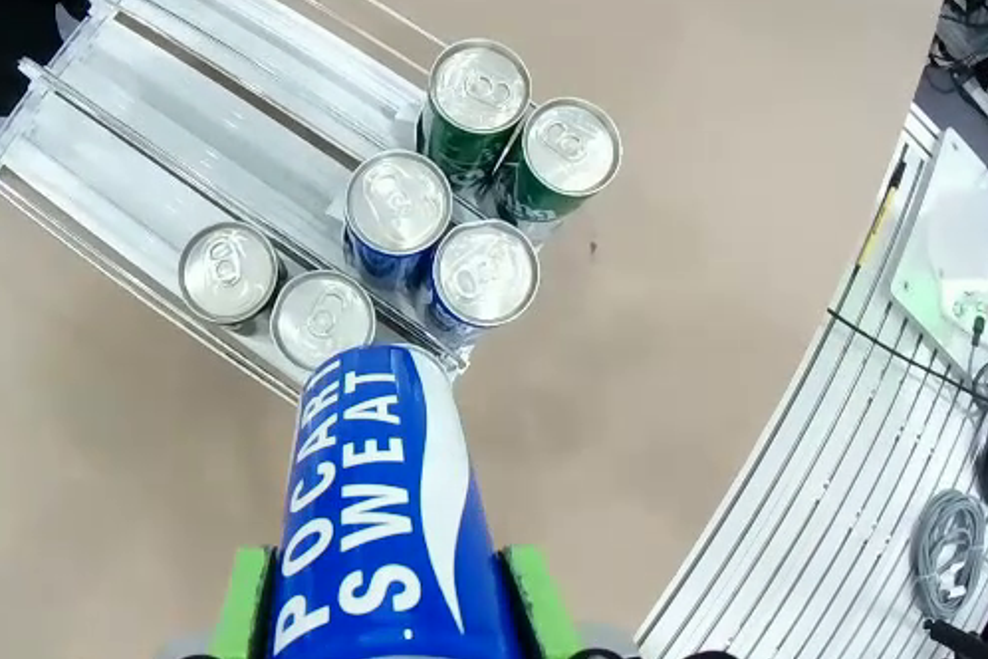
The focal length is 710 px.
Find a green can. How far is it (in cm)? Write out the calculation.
Pixel: (481, 86)
Opposite edges: (429, 90), (510, 135)
Span in pixels = sqrt((510 - 429)^2 + (135 - 90)^2) = 93 px
Physical span: about 4.7 cm
Distance from the camera = focal length * physical span / span in pixels = 710 * 4.7 / 93 = 35.9 cm
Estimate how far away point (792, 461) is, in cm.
62.2
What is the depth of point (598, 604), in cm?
47.6
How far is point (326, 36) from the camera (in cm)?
47.2
